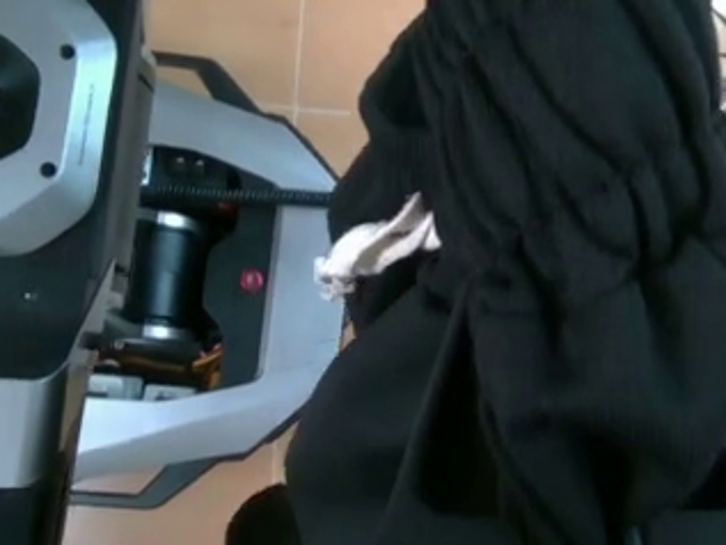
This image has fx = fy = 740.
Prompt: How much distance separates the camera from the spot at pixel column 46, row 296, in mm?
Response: 401 millimetres.

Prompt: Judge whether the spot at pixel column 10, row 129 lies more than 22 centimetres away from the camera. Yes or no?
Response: Yes.

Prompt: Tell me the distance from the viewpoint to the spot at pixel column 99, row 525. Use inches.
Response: 46.0 inches.

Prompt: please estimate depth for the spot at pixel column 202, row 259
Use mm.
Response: 1034 millimetres.

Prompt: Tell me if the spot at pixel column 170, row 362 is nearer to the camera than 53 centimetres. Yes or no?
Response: No.

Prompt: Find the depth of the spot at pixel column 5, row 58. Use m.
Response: 0.403 metres.

